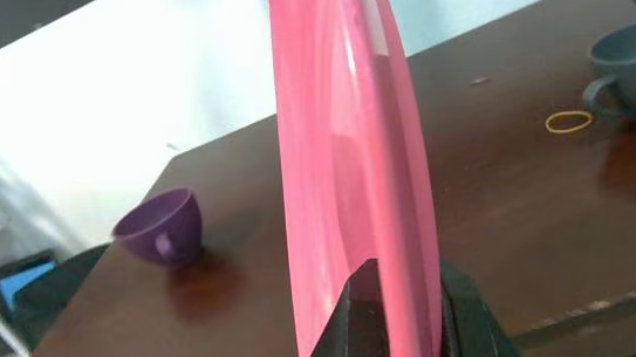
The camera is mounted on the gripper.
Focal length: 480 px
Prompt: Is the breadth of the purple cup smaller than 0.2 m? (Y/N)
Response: Y

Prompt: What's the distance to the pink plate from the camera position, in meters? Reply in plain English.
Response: Looking through the camera, the pink plate is about 0.066 m away.

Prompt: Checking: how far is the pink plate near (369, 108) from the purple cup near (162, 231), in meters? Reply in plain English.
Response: The estimated distance from the purple cup near (162, 231) to the pink plate near (369, 108) is 0.431 m.

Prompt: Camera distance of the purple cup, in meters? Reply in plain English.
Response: The estimated depth of the purple cup from the camera is 0.454 m.

